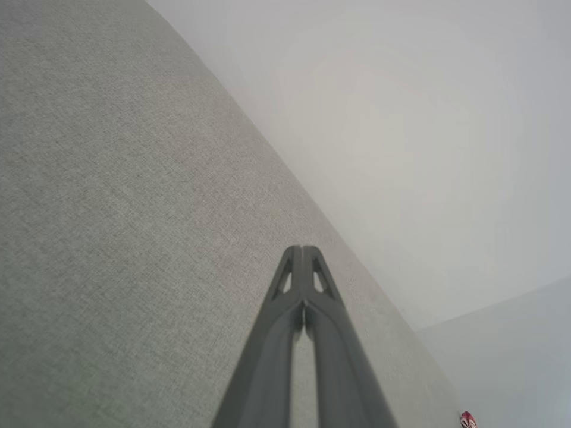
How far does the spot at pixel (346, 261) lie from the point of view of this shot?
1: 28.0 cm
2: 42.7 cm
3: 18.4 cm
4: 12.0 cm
2: 42.7 cm
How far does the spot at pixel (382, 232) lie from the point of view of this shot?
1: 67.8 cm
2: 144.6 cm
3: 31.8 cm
1: 67.8 cm
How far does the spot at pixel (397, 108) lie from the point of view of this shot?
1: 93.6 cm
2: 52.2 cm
2: 52.2 cm
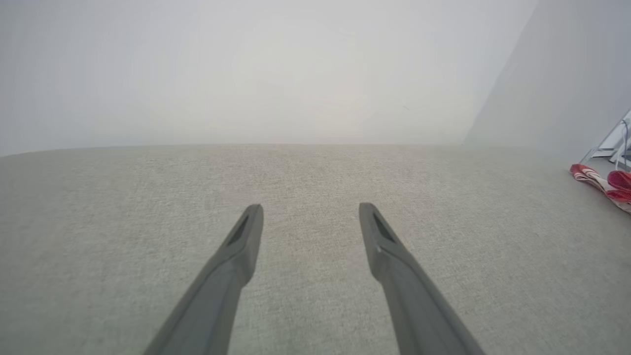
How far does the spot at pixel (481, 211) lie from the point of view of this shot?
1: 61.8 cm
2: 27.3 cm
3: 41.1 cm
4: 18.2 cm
2: 27.3 cm
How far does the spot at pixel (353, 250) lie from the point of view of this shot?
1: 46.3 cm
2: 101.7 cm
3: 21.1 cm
3: 21.1 cm
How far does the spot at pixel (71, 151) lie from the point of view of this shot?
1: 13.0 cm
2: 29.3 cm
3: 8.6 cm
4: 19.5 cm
2: 29.3 cm
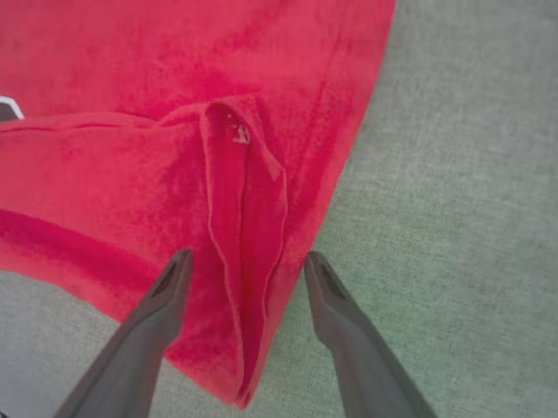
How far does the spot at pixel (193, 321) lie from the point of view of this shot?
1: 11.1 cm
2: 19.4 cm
1: 11.1 cm
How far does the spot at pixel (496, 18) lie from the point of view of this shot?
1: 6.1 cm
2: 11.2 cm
2: 11.2 cm
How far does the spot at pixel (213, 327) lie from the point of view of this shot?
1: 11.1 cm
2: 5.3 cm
1: 11.1 cm
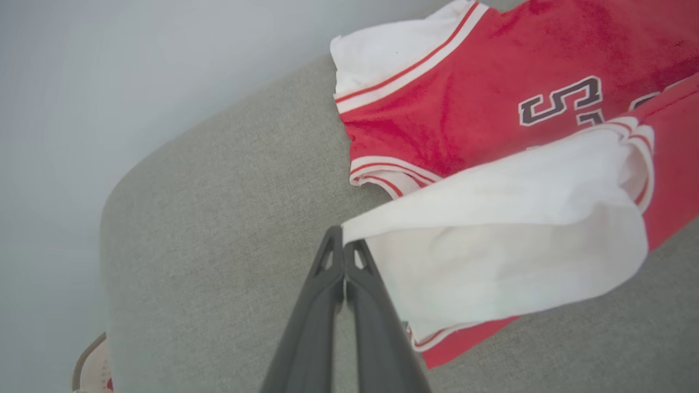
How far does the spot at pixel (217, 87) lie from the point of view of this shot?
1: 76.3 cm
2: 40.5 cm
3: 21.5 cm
2: 40.5 cm
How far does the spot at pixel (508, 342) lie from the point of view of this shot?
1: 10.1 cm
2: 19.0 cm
2: 19.0 cm
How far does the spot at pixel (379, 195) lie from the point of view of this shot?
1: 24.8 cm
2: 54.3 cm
1: 24.8 cm
